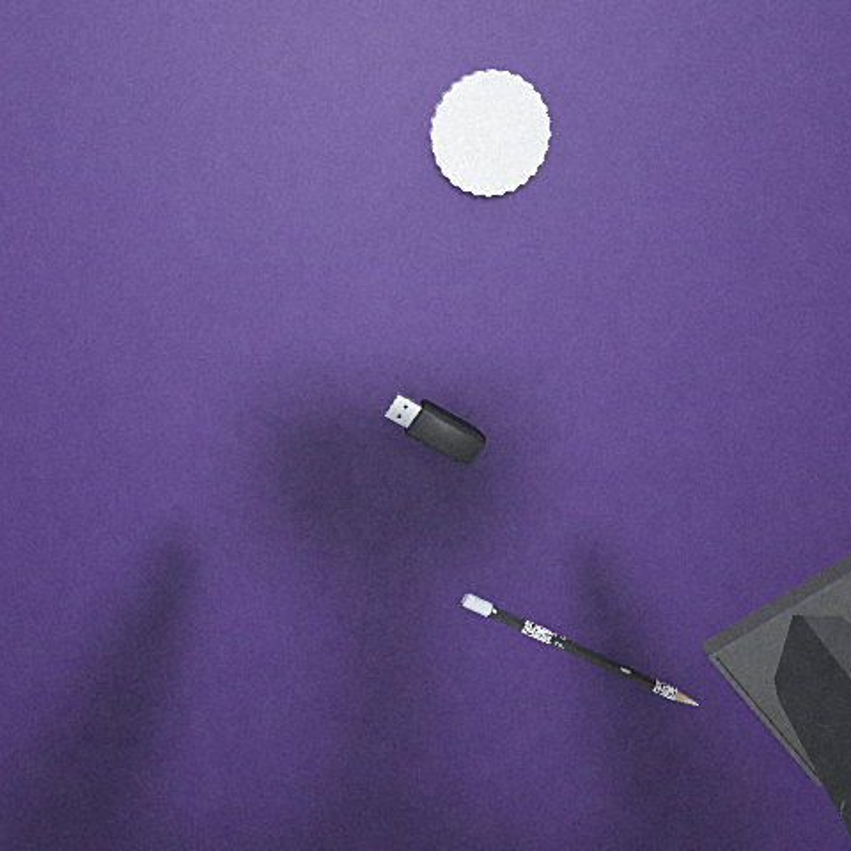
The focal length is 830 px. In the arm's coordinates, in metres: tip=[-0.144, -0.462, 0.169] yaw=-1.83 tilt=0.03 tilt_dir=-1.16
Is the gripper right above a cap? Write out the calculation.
Cap: pixel (490, 132)
Spot straight below the gripper: (375, 220)
Error right in the picture ≈ 0.043 m
Error up in the picture ≈ 0.037 m
Picture right, in the arm's axes = (cos(yaw), sin(yaw)) = (cos(-1.83), sin(-1.83)) = (-0.256, -0.967)
Picture up, in the arm's axes = (-sin(yaw), cos(yaw)) = (0.967, -0.256)
Move = error right × picture right + error up × picture up = 0.043 × (-0.256, -0.967) + 0.037 × (0.967, -0.256) = (0.025, -0.051) m
Target = tip + move = (-0.144, -0.462) + (0.025, -0.051) = (-0.119, -0.513) m
Length of the move = √(0.025² + (-0.051)²) = 0.057 m
Lined up (within 0.02 m)? 0.057 ≥ 0.02, so no
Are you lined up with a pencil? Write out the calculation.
Pencil: pixel (573, 648)
Spot straight below the gripper: (375, 220)
Error right in the picture ≈ 0.106 m
Error up in the picture ≈ -0.213 m
Picture right, in the arm's axes = (cos(yaw), sin(yaw)) = (cos(-1.83), sin(-1.83)) = (-0.256, -0.967)
Picture up, in the arm's axes = (-sin(yaw), cos(yaw)) = (0.967, -0.256)
Move = error right × picture right + error up × picture up = 0.106 × (-0.256, -0.967) + (-0.213) × (0.967, -0.256) = (-0.233, -0.048) m
Target = tip + move = (-0.144, -0.462) + (-0.233, -0.048) = (-0.377, -0.510) m
Length of the move = √((-0.233)² + (-0.048)²) = 0.238 m
Lined up (within 0.02 m)? 0.238 ≥ 0.02, so no
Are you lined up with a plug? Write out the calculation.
Plug: pixel (437, 428)
Spot straight below the gripper: (375, 220)
Error right in the picture ≈ 0.028 m
Error up in the picture ≈ -0.088 m
Picture right, in the arm's axes = (cos(yaw), sin(yaw)) = (cos(-1.83), sin(-1.83)) = (-0.256, -0.967)
Picture up, in the arm's axes = (-sin(yaw), cos(yaw)) = (0.967, -0.256)
Move = error right × picture right + error up × picture up = 0.028 × (-0.256, -0.967) + (-0.088) × (0.967, -0.256) = (-0.092, -0.005) m
Target = tip + move = (-0.144, -0.462) + (-0.092, -0.005) = (-0.236, -0.467) m
Length of the move = √((-0.092)² + (-0.005)²) = 0.092 m
Lined up (within 0.02 m)? 0.092 ≥ 0.02, so no
